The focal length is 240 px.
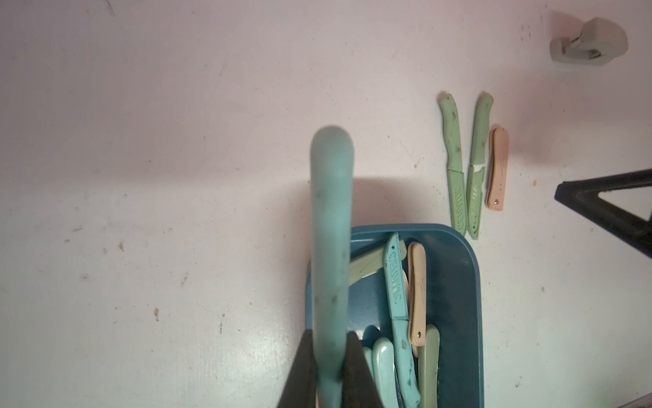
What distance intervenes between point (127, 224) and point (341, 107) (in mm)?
227

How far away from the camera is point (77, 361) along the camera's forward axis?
0.650 ft

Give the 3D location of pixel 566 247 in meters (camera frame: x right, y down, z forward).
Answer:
(0.334, 0.057, 0.340)

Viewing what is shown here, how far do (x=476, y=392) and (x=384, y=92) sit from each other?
11.59 inches

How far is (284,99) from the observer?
0.250 meters

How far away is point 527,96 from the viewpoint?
0.333 m

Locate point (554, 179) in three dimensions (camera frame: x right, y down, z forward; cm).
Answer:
(31.6, -3.2, 33.9)

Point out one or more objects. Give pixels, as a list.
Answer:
- teal fruit knife (332,225)

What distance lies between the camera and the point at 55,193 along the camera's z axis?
0.198 m

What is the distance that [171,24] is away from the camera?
0.225 metres

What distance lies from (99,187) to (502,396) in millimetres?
487

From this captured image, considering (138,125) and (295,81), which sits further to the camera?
(295,81)

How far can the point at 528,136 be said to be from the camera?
0.330 m

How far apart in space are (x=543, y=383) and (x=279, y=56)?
499 mm

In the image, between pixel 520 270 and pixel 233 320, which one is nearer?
pixel 233 320

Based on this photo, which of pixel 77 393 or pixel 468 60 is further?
pixel 468 60

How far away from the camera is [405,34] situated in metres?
0.289

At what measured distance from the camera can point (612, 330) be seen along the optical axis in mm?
359
